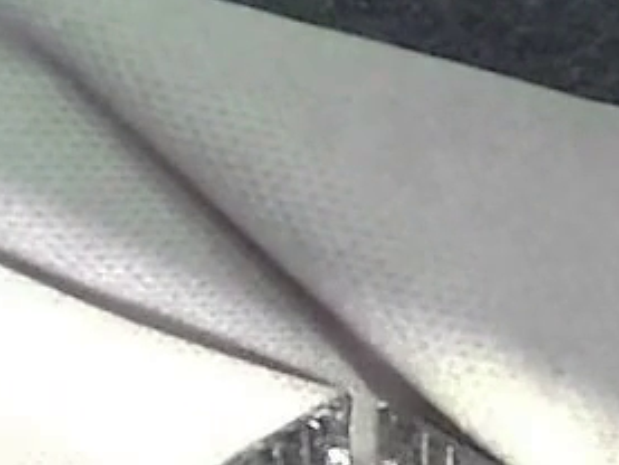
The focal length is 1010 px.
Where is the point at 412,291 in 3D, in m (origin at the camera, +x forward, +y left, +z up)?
(0.132, -0.013, -0.008)

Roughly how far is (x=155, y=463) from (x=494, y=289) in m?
0.052

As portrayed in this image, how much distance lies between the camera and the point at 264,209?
0.131m

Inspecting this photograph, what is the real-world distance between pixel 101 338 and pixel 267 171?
3.2 cm

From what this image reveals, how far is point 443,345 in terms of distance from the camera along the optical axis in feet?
0.435

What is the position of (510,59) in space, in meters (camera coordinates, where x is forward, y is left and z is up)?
(0.139, -0.028, 0.024)

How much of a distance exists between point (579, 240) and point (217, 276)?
1.95 inches

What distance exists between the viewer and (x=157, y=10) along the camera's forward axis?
13.4 centimetres

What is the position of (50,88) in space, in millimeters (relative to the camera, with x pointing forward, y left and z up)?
(133, 32, 18)

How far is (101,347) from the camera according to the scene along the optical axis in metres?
0.139

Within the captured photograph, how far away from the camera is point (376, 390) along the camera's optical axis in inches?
5.45

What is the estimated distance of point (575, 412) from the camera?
0.135 m

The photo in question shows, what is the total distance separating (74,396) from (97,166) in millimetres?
32

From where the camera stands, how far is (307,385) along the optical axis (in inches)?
5.46

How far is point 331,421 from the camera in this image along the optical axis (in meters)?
0.135

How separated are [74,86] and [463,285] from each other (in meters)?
0.056

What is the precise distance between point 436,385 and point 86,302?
0.156ft

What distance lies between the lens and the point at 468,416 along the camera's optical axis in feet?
0.436
